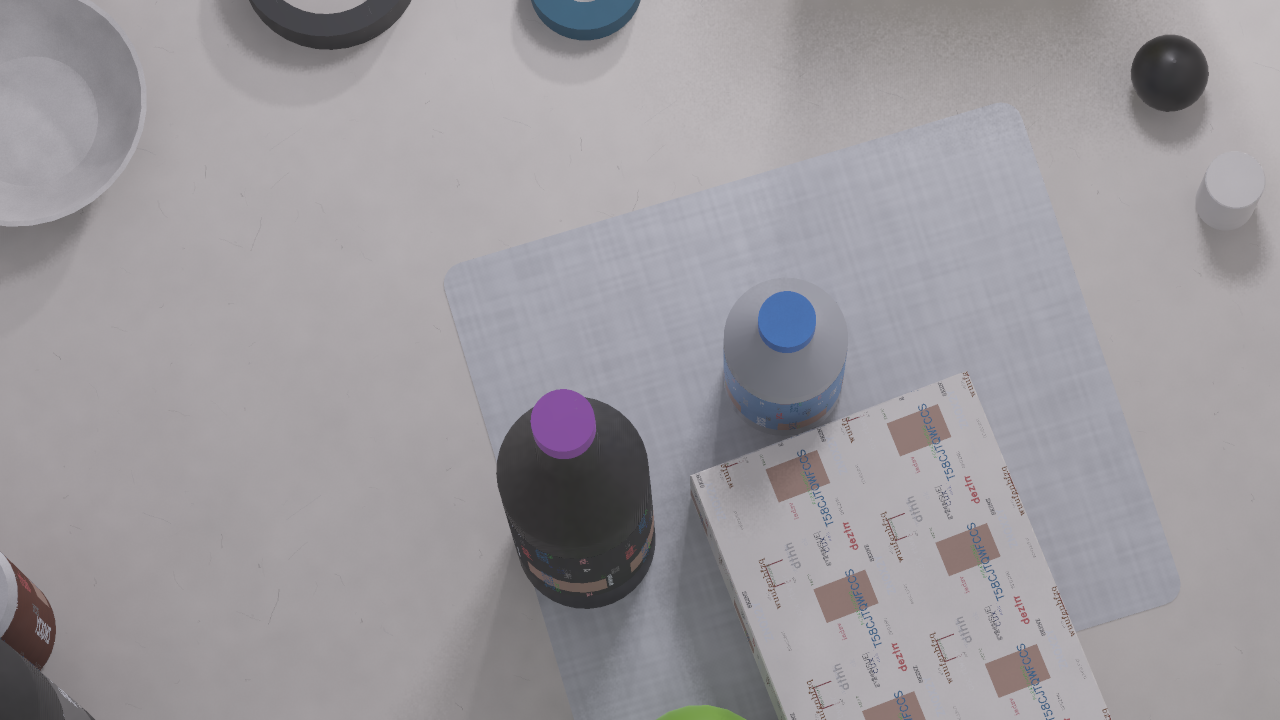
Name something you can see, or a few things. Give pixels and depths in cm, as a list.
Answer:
- ball (1169, 73): 204.4 cm

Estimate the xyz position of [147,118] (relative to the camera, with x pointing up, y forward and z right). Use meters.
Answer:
(0.136, 2.095, -0.277)

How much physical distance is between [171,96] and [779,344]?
405mm

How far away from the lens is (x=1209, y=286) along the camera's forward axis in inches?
81.04

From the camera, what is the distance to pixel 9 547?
203.9 cm

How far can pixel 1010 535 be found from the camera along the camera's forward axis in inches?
77.55

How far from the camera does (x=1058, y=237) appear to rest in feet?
6.779

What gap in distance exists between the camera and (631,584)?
2.005 m

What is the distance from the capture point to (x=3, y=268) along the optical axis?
2.076 m

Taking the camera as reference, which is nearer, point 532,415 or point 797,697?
point 532,415

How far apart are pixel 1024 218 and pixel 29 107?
0.561 metres

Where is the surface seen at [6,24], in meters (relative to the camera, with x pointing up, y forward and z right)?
(0.188, 2.092, -0.356)

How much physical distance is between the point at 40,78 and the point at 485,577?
38.1cm

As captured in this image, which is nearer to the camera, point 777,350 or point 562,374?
point 777,350

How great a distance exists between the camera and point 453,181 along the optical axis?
6.831 feet

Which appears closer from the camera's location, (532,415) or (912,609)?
(532,415)

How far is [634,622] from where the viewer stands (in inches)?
79.57

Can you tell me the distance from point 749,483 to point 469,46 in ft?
1.023
